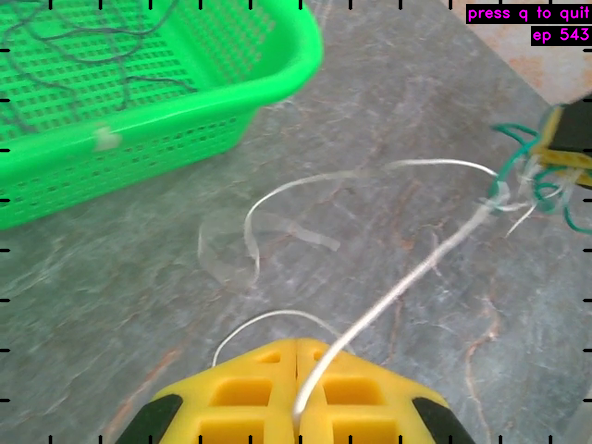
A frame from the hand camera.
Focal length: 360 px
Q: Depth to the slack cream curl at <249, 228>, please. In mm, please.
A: I'd say 258 millimetres.
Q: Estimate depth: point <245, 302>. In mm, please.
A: About 231 millimetres.
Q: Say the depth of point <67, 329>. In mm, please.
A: It's roughly 196 millimetres from the lens.
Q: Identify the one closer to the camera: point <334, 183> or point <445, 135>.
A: I'd say point <334, 183>.
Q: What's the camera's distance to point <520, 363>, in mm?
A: Estimated at 269 millimetres.
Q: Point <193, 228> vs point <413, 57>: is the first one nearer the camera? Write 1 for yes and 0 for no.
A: 1
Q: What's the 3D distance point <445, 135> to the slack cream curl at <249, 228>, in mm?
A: My estimate is 240 millimetres.
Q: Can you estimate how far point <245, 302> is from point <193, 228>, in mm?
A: Around 61 millimetres.
